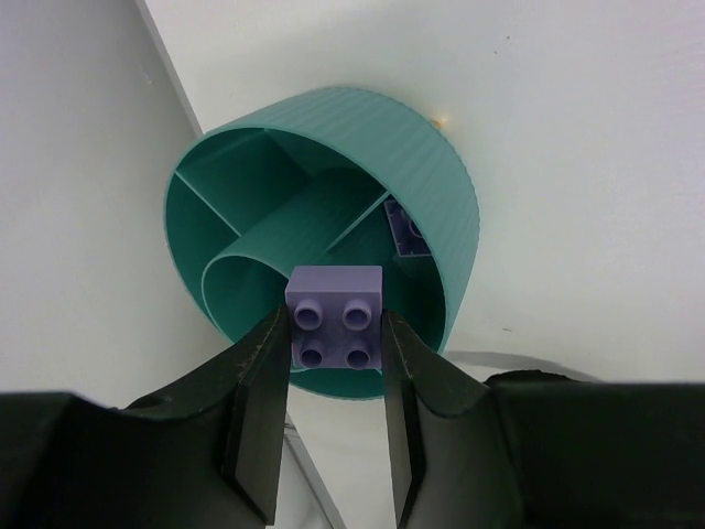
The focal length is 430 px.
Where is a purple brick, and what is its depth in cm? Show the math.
Position in the image: (336, 301)
Edges: (334, 266), (334, 368)
Apparent size = 368 - 266 = 102 px
Actual size ~ 3.6 cm
Distance = focal length * actual size / apparent size = 430 * 3.6 / 102 = 15.2 cm
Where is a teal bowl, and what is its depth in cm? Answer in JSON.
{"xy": [441, 198], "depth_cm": 16.8}
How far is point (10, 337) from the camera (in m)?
0.277
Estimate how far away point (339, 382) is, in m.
0.220
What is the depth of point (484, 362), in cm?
30.1
